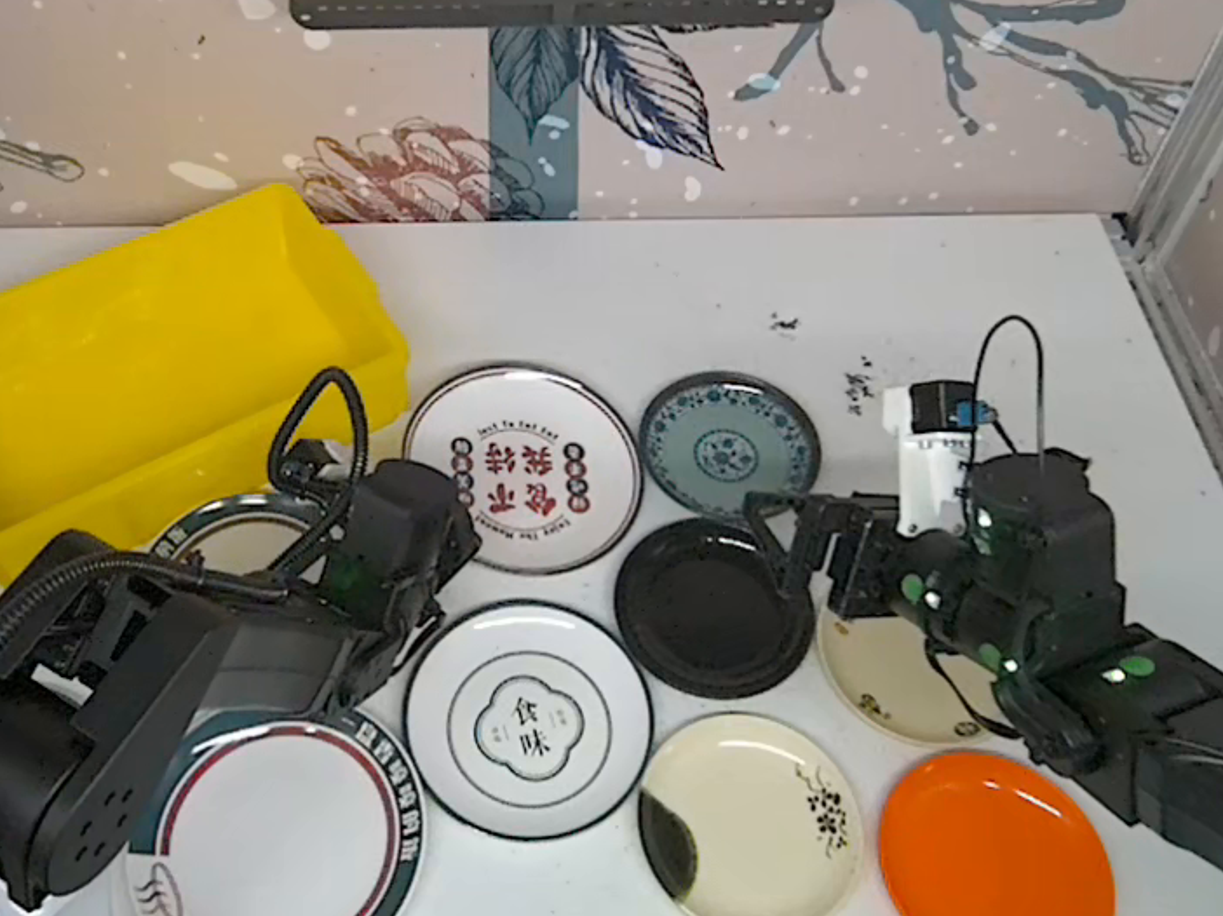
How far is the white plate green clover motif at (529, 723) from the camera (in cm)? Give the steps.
True span ~ 17.2 cm
Endpoints: (529, 601), (529, 845)
Span in the image = 845 - 601 = 244 px
Focal length ~ 1270 px
Depth = focal length * true span / span in the image = 1270 * 17.2 / 244 = 89.5 cm
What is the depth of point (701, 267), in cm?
123.8
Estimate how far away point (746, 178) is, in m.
1.251
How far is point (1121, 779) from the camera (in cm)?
59.4
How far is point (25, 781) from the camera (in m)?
0.492
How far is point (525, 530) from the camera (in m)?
1.015
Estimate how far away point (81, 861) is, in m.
0.506
